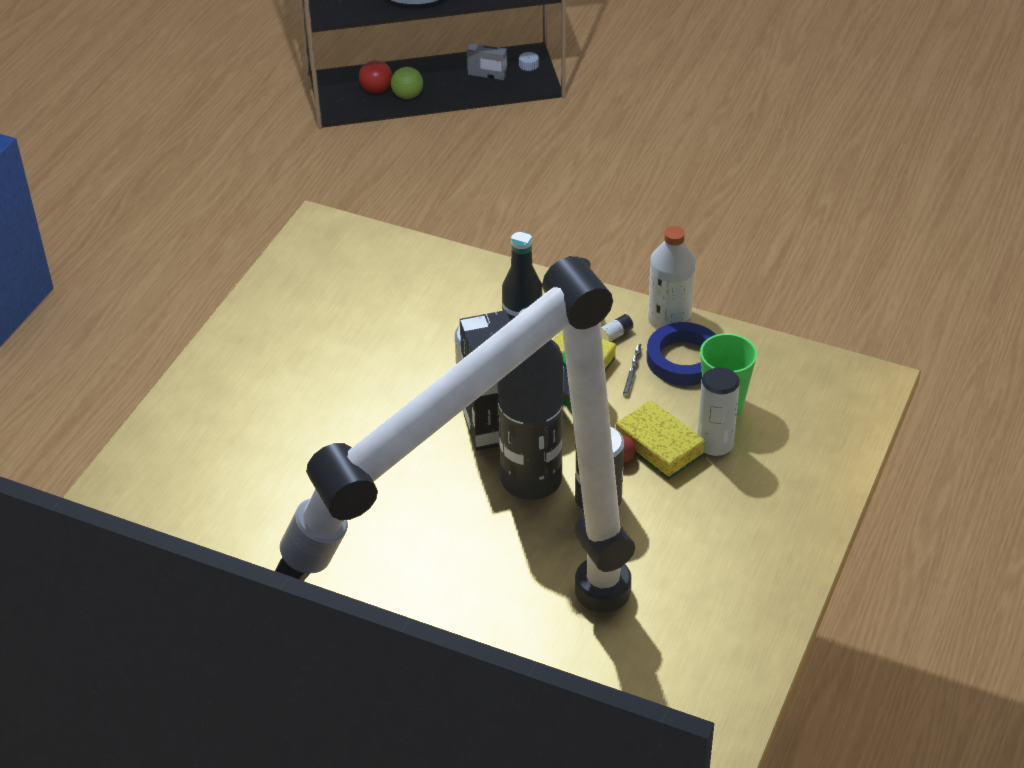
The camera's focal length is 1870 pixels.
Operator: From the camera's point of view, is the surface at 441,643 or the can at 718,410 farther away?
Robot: the can at 718,410
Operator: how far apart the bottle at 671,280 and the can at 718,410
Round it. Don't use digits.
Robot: twenty-seven centimetres
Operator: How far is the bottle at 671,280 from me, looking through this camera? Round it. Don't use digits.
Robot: two hundred eighty centimetres
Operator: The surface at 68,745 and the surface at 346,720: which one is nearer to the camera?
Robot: the surface at 346,720
